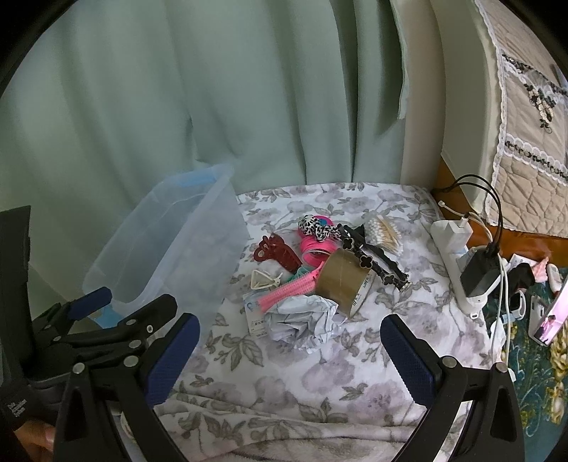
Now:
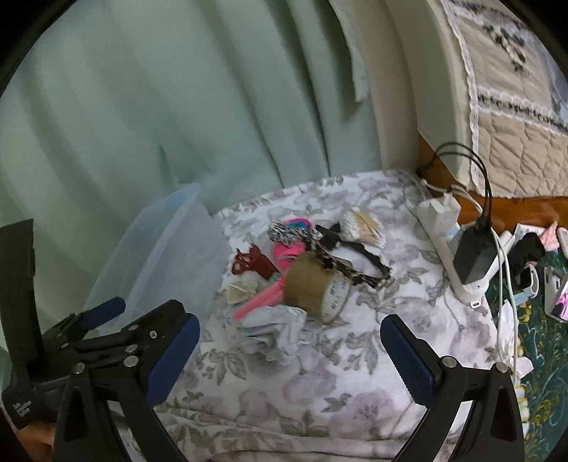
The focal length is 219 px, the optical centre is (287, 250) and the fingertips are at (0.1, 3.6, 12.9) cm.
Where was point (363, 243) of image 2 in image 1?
[382, 249]
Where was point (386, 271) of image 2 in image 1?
[404, 276]
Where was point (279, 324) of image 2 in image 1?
[316, 313]
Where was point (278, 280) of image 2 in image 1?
[309, 271]
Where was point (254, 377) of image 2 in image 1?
[271, 364]
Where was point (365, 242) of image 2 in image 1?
[384, 248]
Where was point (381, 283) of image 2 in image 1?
[404, 286]
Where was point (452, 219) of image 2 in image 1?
[463, 240]
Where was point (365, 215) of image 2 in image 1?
[387, 224]
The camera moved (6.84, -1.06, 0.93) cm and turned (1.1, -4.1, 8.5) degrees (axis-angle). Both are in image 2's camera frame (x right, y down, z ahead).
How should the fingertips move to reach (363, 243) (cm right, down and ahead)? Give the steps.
Match in image 1: (382, 249)
Lens distortion: too large to triangulate
Estimated depth ≈ 33.6 cm
Right of the camera ≈ 12.1 cm
Down from the camera ≈ -1.0 cm
Offset = (right, down, depth) - fingertips = (12.1, -1.0, 33.6) - (0.1, 3.6, 12.9) = (12.0, -4.6, 20.7) cm
If I closed now, would that point be between the fingertips? no
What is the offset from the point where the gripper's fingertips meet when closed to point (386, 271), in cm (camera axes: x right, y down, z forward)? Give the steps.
Match in image 1: (404, 276)
Lens distortion: too large to triangulate
Estimated depth ≈ 28.1 cm
Right of the camera ≈ 13.7 cm
Down from the camera ≈ 3.0 cm
Offset = (right, down, depth) - fingertips = (13.7, 3.0, 28.1) - (0.1, 3.6, 12.9) = (13.6, -0.6, 15.2) cm
If I closed now, would that point be between the fingertips? no
